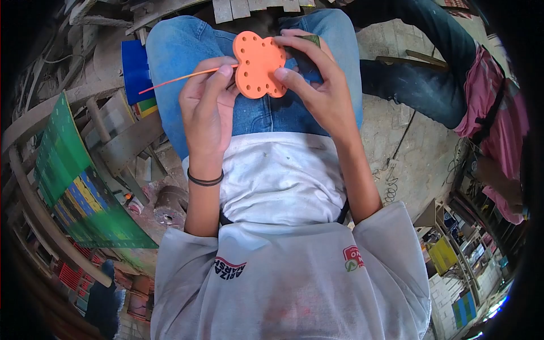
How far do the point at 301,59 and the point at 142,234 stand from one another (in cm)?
42.3

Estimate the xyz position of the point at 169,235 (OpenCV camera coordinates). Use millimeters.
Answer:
(-172, 107, 256)

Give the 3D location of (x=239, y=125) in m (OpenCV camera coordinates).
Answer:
(-0.045, -0.075, 0.258)

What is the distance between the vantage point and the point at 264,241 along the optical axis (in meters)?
0.25

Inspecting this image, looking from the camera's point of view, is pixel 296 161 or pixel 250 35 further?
pixel 296 161

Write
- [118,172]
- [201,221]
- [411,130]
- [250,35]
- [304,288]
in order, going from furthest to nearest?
[411,130], [118,172], [201,221], [304,288], [250,35]

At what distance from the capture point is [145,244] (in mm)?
305

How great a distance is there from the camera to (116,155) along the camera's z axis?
1.091ft

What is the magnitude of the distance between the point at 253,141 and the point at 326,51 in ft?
0.55

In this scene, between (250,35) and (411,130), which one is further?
(411,130)

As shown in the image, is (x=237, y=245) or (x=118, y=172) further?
(x=118, y=172)

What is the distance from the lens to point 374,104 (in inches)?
31.56

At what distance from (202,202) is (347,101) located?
235 millimetres

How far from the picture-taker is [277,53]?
0.549ft

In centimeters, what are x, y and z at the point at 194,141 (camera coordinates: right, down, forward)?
(-8.1, -3.6, 17.6)

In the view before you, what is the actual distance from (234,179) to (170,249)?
0.17 meters

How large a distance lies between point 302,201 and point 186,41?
0.33m

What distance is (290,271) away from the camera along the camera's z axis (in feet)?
0.60

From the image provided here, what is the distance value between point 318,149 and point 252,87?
16.9 centimetres

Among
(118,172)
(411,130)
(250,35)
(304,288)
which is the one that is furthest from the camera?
(411,130)

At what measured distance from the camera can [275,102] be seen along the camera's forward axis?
0.25m

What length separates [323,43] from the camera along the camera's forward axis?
6.22 inches

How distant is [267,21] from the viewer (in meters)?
0.56
